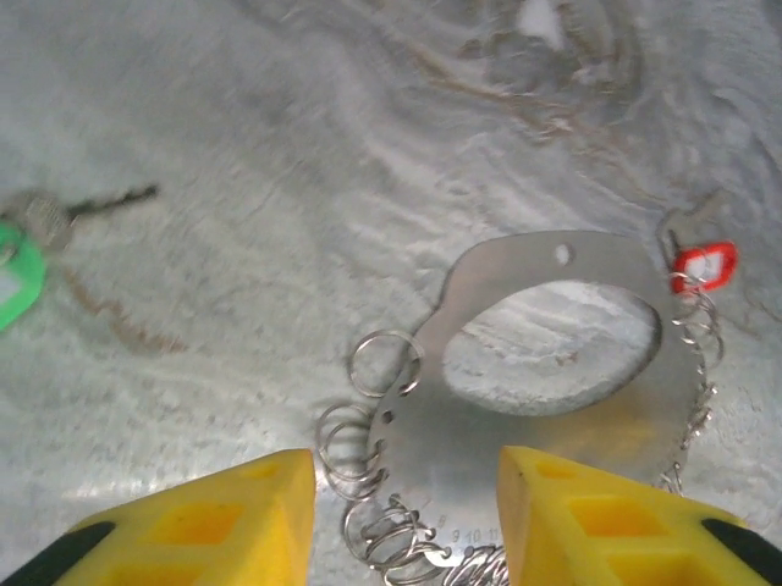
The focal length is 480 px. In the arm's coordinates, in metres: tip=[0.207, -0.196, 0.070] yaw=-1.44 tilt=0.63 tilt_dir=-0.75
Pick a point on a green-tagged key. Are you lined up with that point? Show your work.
Green-tagged key: pixel (22, 265)
Spot straight below the gripper: (308, 401)
Gap right in the image: about -0.066 m
Gap up in the image: about 0.041 m
Image right, in the arm's axes = (cos(yaw), sin(yaw)) = (cos(-1.44), sin(-1.44)) = (0.130, -0.991)
Image up, in the arm's axes = (-sin(yaw), cos(yaw)) = (0.991, 0.130)
Move = gap right * image right + gap up * image up = -0.066 * (0.130, -0.991) + 0.041 * (0.991, 0.130) = (0.032, 0.071) m
New position = tip + move = (0.207, -0.196) + (0.032, 0.071) = (0.239, -0.125) m
Distance to move = sqrt(0.032^2 + 0.071^2) = 0.078 m
Lined up (within 0.02 m)? 0.078 >= 0.02, so no
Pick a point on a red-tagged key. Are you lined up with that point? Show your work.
Red-tagged key: pixel (710, 263)
Spot straight below the gripper: (308, 401)
Gap right in the image: about 0.199 m
Gap up in the image: about 0.041 m
Image right, in the arm's axes = (cos(yaw), sin(yaw)) = (cos(-1.44), sin(-1.44)) = (0.130, -0.991)
Image up, in the arm's axes = (-sin(yaw), cos(yaw)) = (0.991, 0.130)
Move = gap right * image right + gap up * image up = 0.199 * (0.130, -0.991) + 0.041 * (0.991, 0.130) = (0.067, -0.192) m
New position = tip + move = (0.207, -0.196) + (0.067, -0.192) = (0.274, -0.388) m
Distance to move = sqrt(0.067^2 + (-0.192)^2) = 0.203 m
Lined up (within 0.02 m)? 0.203 >= 0.02, so no
